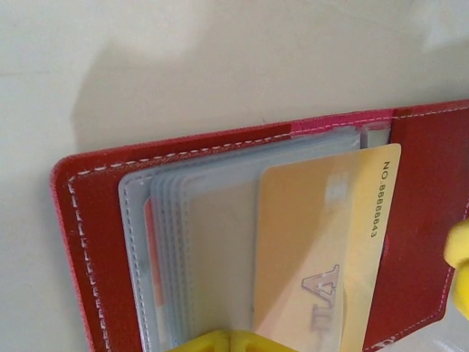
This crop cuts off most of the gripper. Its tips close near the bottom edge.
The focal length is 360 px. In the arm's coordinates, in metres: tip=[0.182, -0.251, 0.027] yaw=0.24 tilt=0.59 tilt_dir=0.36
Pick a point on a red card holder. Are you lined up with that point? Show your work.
Red card holder: pixel (444, 136)
Spot straight below the gripper: (207, 325)
Offset right in the picture ≈ 0.095 m
Offset up in the picture ≈ 0.045 m
Picture right, in the arm's axes = (cos(yaw), sin(yaw)) = (cos(0.24), sin(0.24)) = (0.971, 0.238)
Picture up, in the arm's axes = (-sin(yaw), cos(yaw)) = (-0.238, 0.971)
Move = offset right × picture right + offset up × picture up = 0.095 × (0.971, 0.238) + 0.045 × (-0.238, 0.971) = (0.082, 0.066) m
Target = tip + move = (0.182, -0.251) + (0.082, 0.066) = (0.264, -0.185) m
Distance to move = √(0.082² + 0.066²) = 0.105 m
Lined up (within 0.02 m)? 0.105 ≥ 0.02, so no
